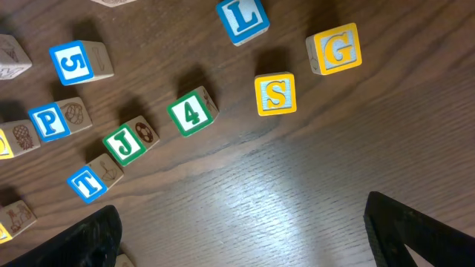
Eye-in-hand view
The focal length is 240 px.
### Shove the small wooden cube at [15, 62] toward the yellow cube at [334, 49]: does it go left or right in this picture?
right

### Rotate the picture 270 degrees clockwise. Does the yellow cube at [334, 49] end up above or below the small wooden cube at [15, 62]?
above

